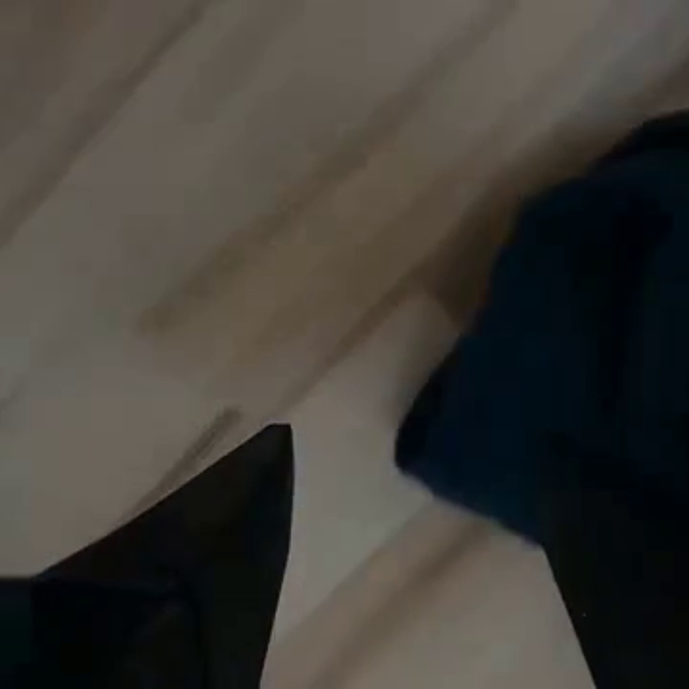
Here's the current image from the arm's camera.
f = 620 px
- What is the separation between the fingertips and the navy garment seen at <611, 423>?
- 53 mm.
